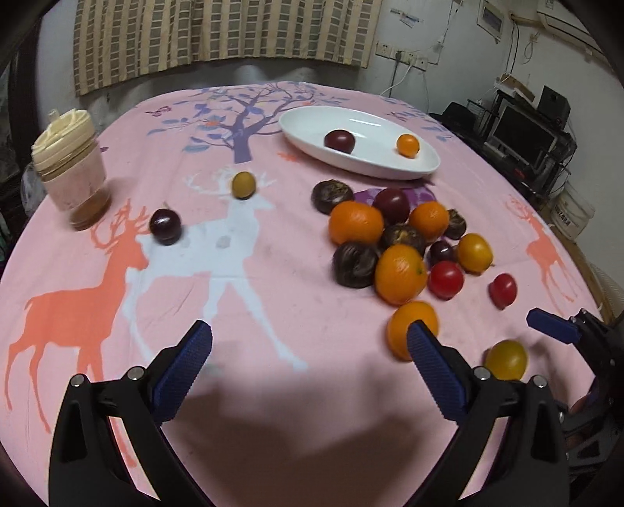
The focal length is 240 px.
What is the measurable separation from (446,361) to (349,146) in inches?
10.63

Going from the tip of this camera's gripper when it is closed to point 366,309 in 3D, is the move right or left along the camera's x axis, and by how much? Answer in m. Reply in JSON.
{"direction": "right", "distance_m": 0.041}

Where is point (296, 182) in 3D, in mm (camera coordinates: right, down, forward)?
(-13, -82, 256)

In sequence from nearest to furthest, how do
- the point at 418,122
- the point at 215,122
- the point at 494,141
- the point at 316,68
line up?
the point at 215,122 → the point at 418,122 → the point at 316,68 → the point at 494,141

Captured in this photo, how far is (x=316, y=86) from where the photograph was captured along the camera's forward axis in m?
0.615

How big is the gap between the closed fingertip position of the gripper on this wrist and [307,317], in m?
0.027

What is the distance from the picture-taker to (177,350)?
0.079 m

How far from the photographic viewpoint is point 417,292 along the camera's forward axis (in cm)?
15.6

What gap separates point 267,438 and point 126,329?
0.118 metres

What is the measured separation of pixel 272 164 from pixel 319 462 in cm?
29.4

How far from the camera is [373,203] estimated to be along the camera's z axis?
0.229m

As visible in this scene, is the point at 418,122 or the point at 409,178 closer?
the point at 409,178

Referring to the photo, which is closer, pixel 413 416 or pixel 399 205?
pixel 413 416

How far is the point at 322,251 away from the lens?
0.199 metres

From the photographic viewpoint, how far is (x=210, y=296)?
0.156 meters

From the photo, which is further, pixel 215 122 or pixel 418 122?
pixel 418 122

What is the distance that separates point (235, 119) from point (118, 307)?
38.2cm

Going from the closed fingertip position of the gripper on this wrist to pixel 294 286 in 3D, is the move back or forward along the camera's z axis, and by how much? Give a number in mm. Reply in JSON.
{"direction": "forward", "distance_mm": 41}

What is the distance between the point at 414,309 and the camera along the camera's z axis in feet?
0.448

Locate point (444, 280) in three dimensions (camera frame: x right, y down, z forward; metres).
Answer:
(0.107, 0.019, 0.169)

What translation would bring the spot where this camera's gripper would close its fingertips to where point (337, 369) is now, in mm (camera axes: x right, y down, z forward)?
(18, 34, 5)

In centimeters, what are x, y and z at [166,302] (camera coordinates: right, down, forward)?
(-10.0, 3.2, 14.7)

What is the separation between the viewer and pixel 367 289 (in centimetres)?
17.8

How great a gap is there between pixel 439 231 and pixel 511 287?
3.65 inches

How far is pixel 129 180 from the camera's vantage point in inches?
9.11

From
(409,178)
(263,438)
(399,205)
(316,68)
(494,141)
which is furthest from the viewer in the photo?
(494,141)

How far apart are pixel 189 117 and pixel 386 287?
1.540 ft
